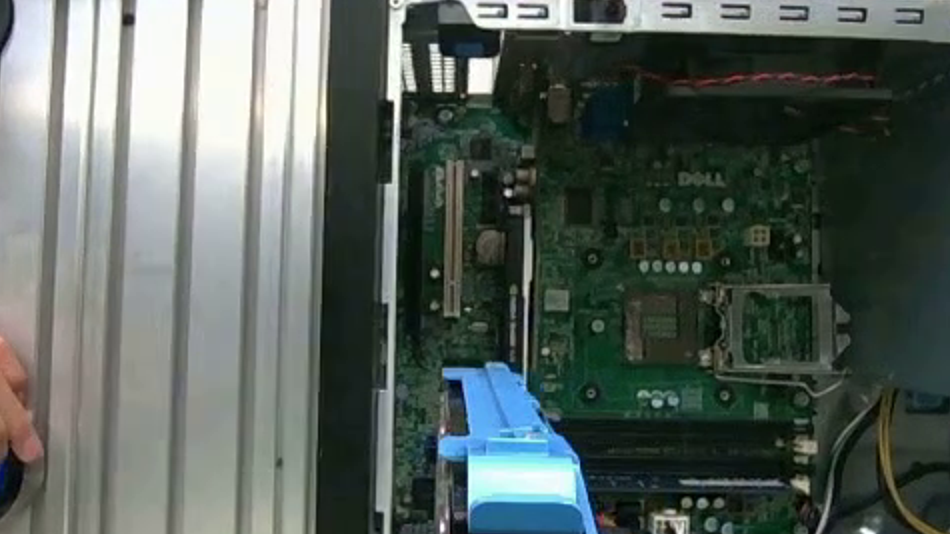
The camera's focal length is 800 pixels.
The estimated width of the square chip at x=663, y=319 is 4 centimetres.
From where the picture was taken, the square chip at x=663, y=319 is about 44 centimetres away.
